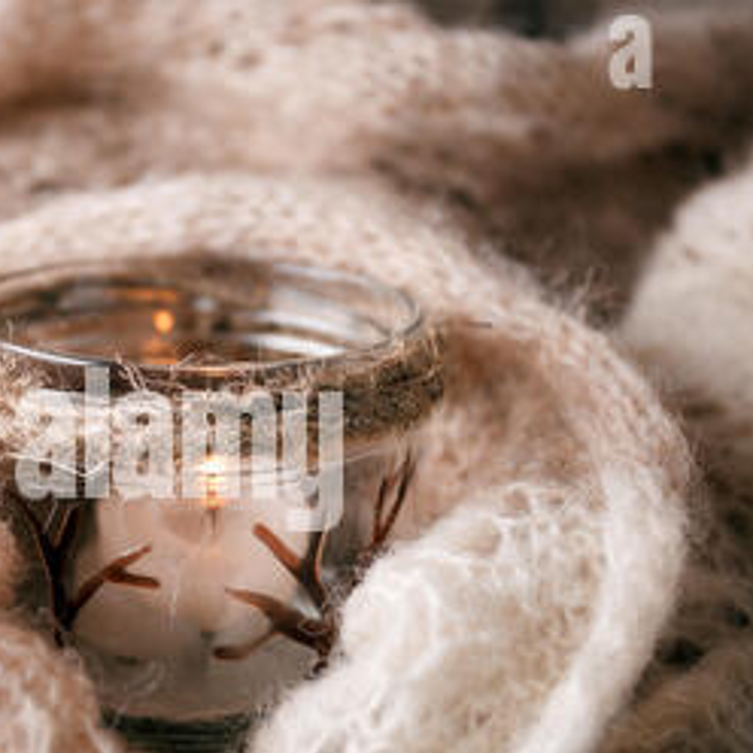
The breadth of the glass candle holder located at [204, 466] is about 8.0 centimetres.
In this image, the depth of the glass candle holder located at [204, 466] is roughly 29.8 centimetres.
